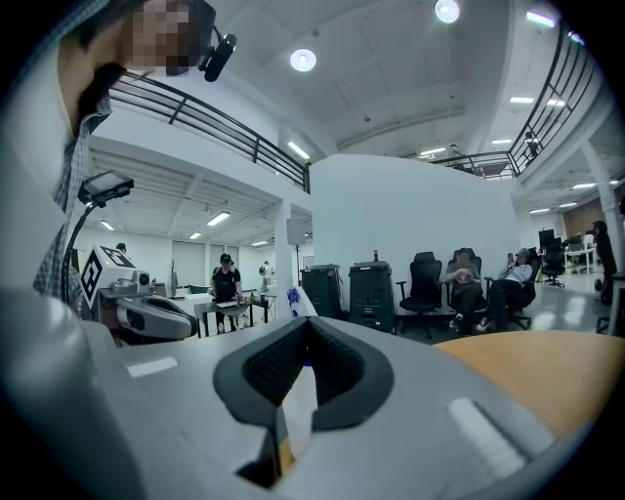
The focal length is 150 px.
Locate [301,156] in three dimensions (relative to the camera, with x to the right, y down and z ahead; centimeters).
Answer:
(-39.0, -289.2, 437.6)

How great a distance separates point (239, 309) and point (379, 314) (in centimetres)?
169.4

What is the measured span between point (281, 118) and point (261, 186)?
78.75 inches

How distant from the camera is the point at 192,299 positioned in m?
3.097

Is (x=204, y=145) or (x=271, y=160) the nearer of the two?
(x=204, y=145)

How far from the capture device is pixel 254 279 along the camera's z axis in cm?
543.5

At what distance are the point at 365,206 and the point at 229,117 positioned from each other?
275.7cm

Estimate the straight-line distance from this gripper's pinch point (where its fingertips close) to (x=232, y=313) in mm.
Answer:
1824

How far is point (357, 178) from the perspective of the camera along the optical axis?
95.51 inches

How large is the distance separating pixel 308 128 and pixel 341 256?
319.9 centimetres

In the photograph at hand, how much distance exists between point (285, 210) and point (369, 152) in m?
3.985

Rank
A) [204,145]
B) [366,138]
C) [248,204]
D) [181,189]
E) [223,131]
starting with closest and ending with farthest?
[204,145]
[223,131]
[181,189]
[248,204]
[366,138]

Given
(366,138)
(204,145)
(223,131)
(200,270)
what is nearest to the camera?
(204,145)

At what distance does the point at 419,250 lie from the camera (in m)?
1.855

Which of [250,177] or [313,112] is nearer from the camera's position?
[250,177]

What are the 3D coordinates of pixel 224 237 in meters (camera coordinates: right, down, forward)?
(-3.068, -0.264, 4.629)

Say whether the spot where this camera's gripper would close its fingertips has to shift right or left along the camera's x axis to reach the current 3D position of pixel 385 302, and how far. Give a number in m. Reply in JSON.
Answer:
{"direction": "right", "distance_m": 0.853}

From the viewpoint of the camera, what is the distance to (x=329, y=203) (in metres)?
2.710

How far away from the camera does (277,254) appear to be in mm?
2363

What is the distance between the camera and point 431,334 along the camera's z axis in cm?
132.7

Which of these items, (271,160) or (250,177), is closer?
(250,177)

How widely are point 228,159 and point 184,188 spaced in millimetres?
1136

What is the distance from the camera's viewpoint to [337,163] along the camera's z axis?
8.762 feet

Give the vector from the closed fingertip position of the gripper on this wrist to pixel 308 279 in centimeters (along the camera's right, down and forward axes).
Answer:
(-6.7, 43.8, 196.5)

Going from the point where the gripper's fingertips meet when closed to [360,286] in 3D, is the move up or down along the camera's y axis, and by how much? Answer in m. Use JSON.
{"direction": "down", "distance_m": 0.458}

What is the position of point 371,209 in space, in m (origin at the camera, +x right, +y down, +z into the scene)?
(0.950, -0.587, 2.275)

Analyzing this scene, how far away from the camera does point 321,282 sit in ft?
6.508
